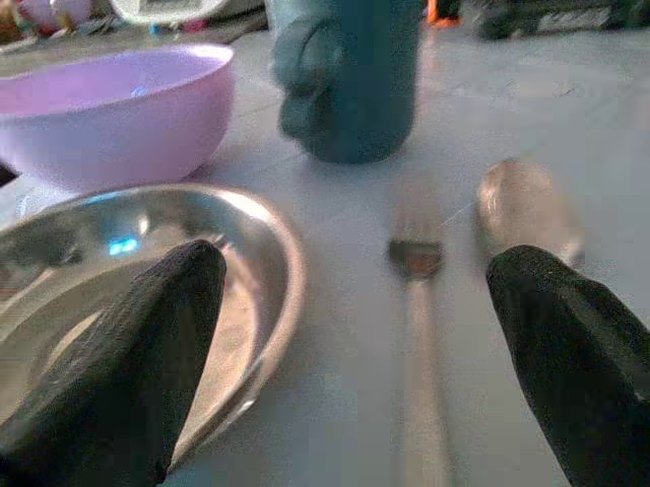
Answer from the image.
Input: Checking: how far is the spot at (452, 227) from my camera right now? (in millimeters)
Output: I'd estimate 182 millimeters.
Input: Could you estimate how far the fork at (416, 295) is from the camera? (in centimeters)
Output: That's 15.2 centimeters.
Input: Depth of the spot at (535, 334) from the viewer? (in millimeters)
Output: Depth: 79 millimeters.
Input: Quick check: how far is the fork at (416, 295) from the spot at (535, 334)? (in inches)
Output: I'd say 2.9 inches.
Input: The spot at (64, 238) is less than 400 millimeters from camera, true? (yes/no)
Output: yes
